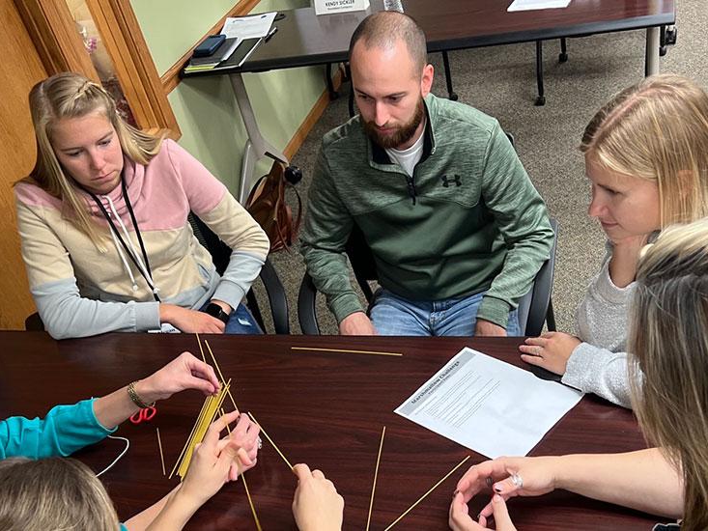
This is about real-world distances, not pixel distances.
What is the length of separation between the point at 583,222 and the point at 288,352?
1.96 meters

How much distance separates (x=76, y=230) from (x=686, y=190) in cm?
145

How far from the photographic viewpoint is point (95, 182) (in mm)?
1877

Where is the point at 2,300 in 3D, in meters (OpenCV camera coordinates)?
(-1.16, 0.12, 2.53)

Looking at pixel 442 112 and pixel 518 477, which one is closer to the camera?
pixel 518 477

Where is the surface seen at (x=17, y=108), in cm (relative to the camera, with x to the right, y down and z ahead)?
(-114, -54, 260)

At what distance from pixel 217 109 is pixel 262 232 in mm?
1763

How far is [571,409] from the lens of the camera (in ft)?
4.05

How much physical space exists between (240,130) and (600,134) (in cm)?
278

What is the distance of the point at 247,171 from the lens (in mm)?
3779

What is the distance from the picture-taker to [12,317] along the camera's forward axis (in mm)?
2580

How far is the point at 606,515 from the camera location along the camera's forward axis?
1047 millimetres

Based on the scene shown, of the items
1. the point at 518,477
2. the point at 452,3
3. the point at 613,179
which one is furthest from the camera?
the point at 452,3

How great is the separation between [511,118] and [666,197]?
2.86 m

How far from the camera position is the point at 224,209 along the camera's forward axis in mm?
2094

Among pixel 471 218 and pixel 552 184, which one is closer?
pixel 471 218

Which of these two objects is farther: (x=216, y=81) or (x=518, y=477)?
(x=216, y=81)

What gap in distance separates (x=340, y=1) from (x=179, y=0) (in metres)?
0.74

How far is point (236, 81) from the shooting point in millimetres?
3513

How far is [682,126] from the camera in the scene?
1.30 m

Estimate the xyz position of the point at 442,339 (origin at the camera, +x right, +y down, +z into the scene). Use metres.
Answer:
(0.18, 0.15, 1.47)

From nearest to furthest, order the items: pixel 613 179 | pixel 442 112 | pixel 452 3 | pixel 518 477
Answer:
pixel 518 477
pixel 613 179
pixel 442 112
pixel 452 3

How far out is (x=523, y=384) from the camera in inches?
51.7
